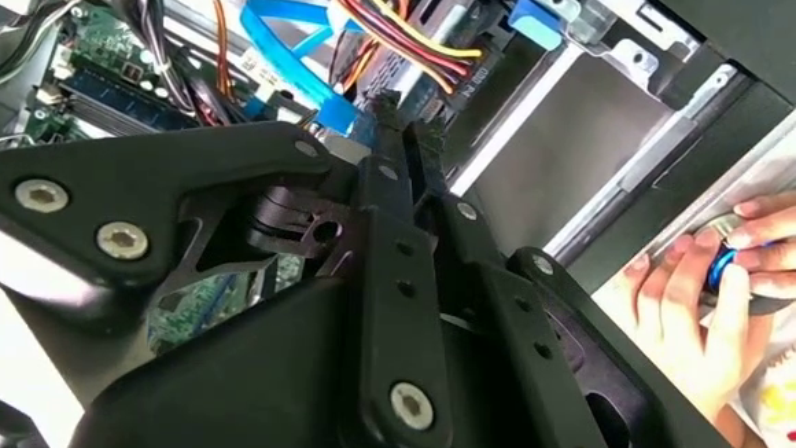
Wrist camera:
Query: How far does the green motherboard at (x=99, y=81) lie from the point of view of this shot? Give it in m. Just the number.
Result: 0.313
